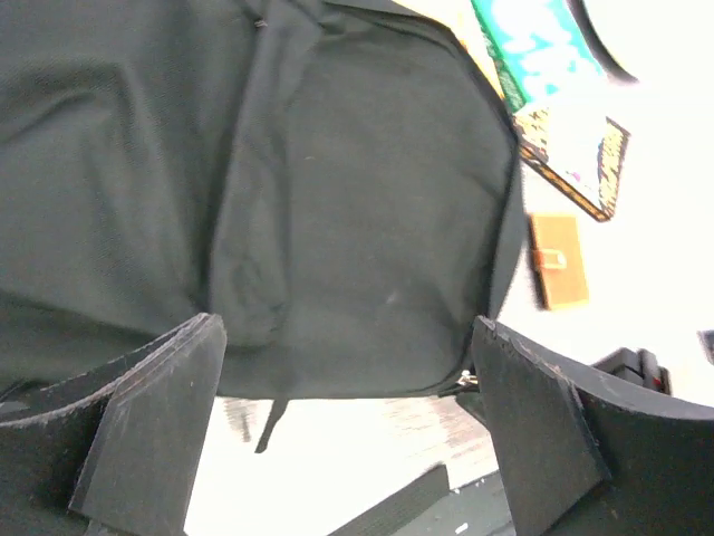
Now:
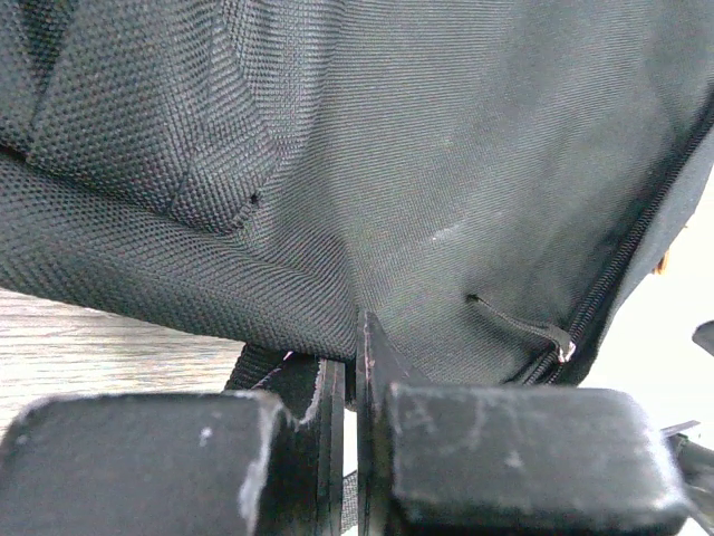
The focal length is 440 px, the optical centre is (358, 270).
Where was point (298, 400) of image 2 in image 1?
on the gripper
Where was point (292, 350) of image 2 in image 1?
moved
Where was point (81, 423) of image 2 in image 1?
on the gripper
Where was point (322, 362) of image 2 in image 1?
on the gripper
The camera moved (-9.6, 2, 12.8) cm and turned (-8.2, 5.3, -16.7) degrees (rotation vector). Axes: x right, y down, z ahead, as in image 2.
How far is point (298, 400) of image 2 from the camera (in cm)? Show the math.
Match in image 1: it moves with the camera, so can't triangulate
Depth by eye: about 7.6 cm
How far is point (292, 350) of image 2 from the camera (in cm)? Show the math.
Match in image 1: it moved, so can't triangulate
Depth by eye: about 10.4 cm
